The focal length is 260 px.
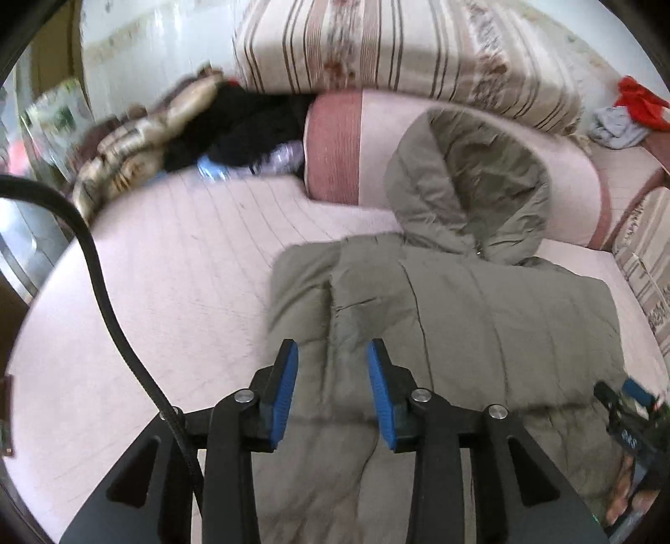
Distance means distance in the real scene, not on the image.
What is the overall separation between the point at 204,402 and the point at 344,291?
0.17 meters

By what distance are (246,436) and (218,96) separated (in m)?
0.67

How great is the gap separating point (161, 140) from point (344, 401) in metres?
0.63

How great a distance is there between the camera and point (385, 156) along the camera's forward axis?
41.0 cm

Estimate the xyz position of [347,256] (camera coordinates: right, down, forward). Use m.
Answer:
(0.014, -0.025, 0.264)

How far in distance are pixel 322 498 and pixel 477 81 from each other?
63.3 centimetres

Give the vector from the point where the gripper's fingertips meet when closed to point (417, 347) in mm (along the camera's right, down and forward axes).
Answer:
(63, 15, 52)

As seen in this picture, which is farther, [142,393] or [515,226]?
[515,226]

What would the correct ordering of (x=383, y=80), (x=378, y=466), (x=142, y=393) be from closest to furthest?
(x=378, y=466) → (x=142, y=393) → (x=383, y=80)

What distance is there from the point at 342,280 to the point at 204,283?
0.655ft

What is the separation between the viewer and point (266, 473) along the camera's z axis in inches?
5.68

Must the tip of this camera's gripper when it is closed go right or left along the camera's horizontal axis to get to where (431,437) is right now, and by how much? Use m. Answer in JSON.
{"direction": "right", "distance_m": 0.027}

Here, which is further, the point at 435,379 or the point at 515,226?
the point at 515,226

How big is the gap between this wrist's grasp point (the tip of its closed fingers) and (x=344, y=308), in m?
0.07

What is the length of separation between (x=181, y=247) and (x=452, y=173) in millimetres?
436

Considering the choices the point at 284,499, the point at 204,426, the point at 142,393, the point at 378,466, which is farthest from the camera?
the point at 142,393

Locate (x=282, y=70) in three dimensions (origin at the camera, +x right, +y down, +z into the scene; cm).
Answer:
(-10.1, -41.1, 37.3)

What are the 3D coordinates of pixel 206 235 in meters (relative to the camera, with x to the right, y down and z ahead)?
(-0.201, -0.071, 0.370)

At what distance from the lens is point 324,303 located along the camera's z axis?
0.739 feet

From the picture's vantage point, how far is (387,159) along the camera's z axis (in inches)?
16.17

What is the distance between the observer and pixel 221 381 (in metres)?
0.23

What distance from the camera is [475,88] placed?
1.109 ft

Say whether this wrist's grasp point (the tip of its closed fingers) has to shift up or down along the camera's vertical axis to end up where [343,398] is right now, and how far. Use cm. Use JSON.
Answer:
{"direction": "down", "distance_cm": 4.5}

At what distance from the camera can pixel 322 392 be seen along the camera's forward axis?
0.18 metres

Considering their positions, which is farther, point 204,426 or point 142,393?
point 142,393

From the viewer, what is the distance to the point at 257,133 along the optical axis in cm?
47.5

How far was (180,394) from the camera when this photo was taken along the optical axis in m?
0.21
